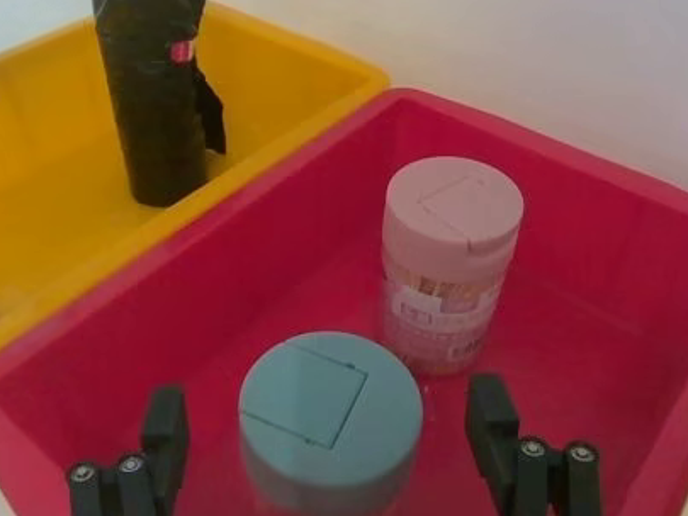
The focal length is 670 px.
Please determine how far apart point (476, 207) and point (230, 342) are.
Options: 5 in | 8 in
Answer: 5 in
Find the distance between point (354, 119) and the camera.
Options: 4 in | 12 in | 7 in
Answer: 12 in
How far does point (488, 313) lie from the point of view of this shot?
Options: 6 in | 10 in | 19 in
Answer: 10 in
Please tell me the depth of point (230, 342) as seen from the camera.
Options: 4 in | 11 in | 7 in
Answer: 11 in
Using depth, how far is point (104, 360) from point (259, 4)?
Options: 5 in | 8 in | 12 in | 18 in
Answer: 12 in
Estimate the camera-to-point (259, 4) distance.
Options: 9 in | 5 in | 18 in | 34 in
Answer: 18 in
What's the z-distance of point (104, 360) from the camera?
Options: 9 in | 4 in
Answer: 9 in
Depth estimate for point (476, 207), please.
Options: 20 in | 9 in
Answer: 9 in
